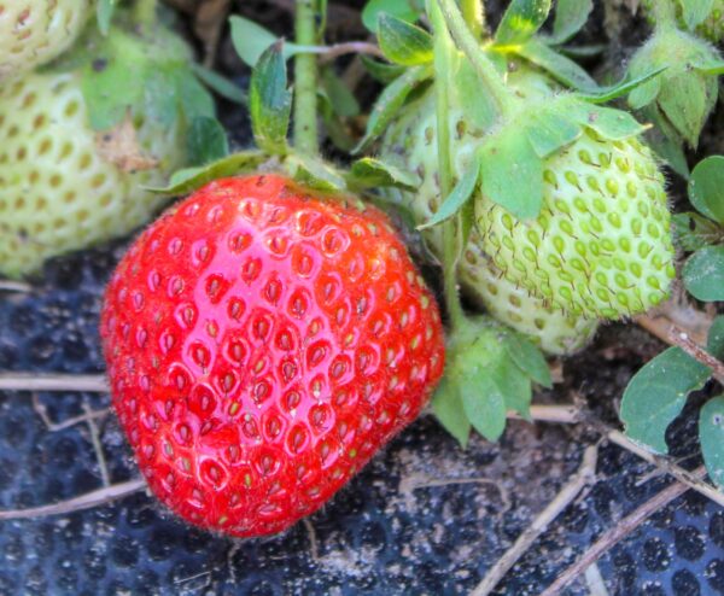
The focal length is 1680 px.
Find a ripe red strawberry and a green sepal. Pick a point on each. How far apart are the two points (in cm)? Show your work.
Ripe red strawberry: pixel (266, 351), depth ≈ 17.4 cm
Green sepal: pixel (211, 173), depth ≈ 18.9 cm
Difference in the image plane ≈ 2.1 cm
Depth difference = 18.9 − 17.4 = 1.5 cm
Distance = √(difference in the image plane² + depth difference²) = √(2.1² + 1.5²) = 2.6 cm
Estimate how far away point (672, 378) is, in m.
0.183
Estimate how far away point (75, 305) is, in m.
0.213
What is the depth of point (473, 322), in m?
0.191
